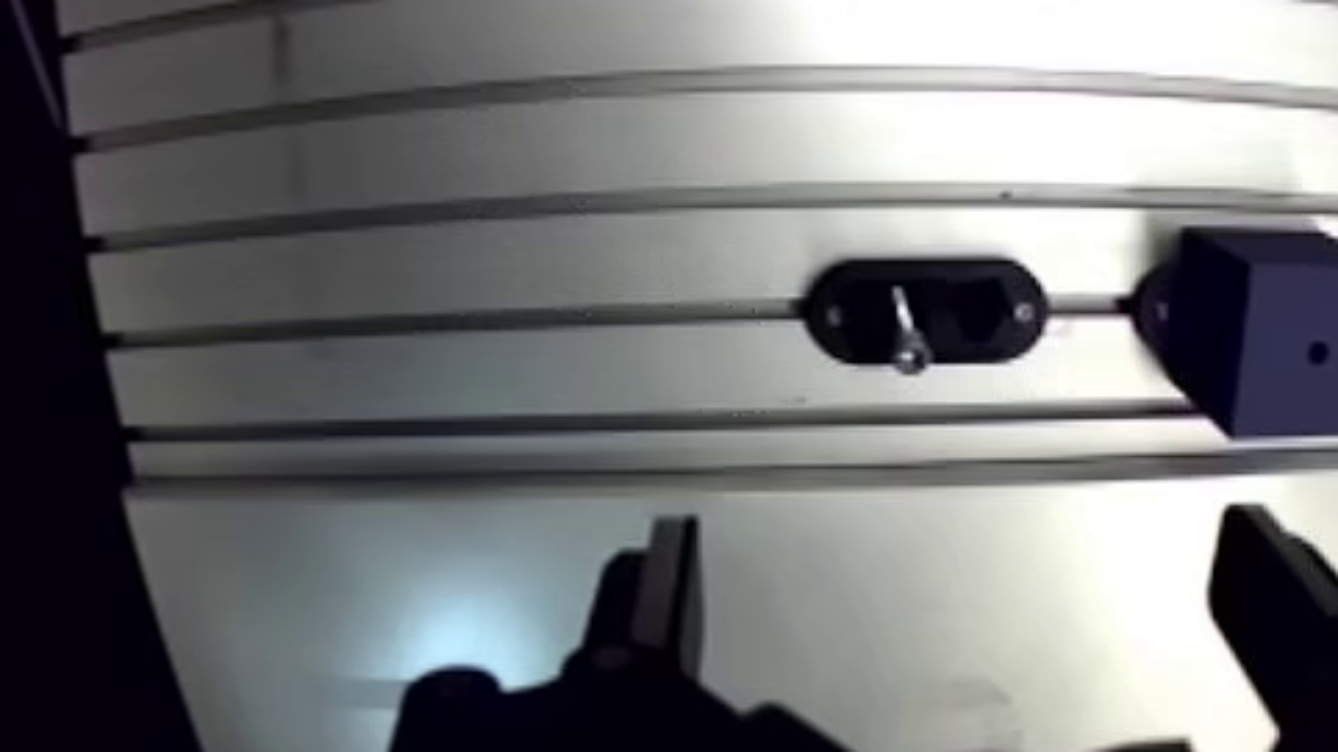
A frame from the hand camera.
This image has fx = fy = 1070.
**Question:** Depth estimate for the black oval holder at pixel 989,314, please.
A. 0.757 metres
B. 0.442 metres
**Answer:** B

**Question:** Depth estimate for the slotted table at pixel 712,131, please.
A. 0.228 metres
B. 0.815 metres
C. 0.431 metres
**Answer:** C

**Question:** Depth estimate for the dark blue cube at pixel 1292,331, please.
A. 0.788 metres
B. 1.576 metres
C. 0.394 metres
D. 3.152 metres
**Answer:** C

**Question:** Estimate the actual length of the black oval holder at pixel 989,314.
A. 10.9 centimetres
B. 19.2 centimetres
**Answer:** A

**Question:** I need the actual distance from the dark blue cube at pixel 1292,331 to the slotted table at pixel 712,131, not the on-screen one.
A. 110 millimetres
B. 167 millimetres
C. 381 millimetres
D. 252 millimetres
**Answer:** D

